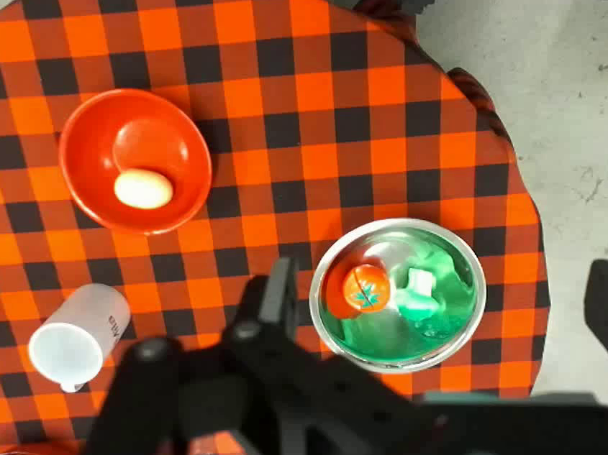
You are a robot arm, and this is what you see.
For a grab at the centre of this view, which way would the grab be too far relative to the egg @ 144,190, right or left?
right
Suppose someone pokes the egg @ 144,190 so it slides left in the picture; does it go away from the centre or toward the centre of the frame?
away from the centre
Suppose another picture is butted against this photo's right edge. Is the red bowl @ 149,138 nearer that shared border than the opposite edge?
no
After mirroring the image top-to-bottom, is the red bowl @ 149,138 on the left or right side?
left
